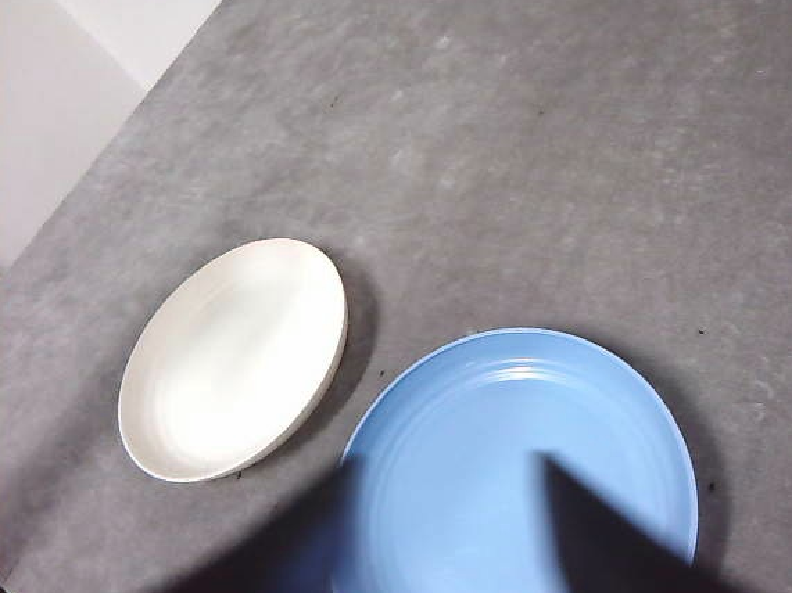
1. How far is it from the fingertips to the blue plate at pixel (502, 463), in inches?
approx. 9.3 inches
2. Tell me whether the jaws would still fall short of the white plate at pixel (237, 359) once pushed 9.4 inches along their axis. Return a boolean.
true
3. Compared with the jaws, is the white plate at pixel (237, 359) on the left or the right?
left
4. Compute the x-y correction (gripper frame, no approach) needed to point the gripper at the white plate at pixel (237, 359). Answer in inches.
left: 6.3 inches and down: 5.1 inches
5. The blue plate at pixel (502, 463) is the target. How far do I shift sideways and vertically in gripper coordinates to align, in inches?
right: 1.3 inches and down: 5.1 inches
